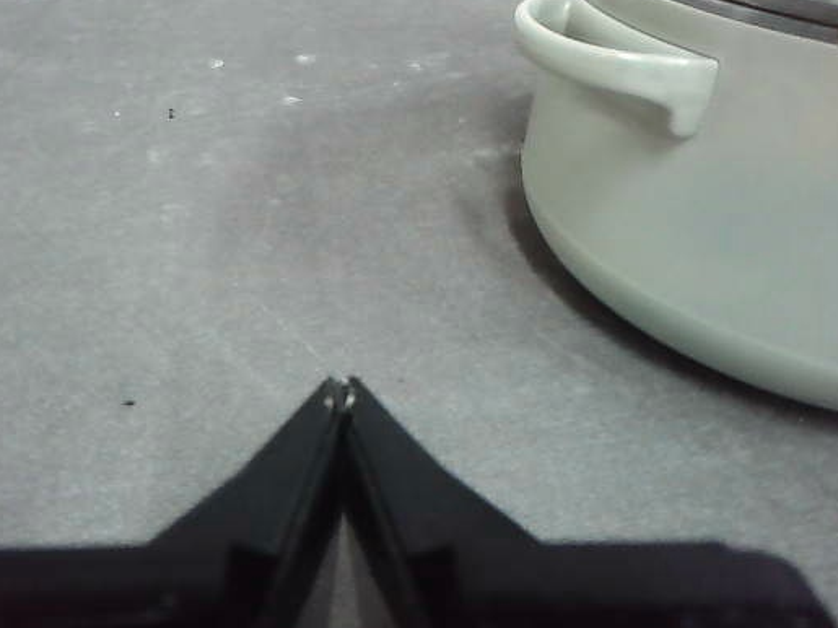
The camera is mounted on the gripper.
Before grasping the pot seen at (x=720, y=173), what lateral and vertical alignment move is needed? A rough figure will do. right 5 in and up 1 in
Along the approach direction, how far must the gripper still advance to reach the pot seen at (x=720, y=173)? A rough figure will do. 4 in
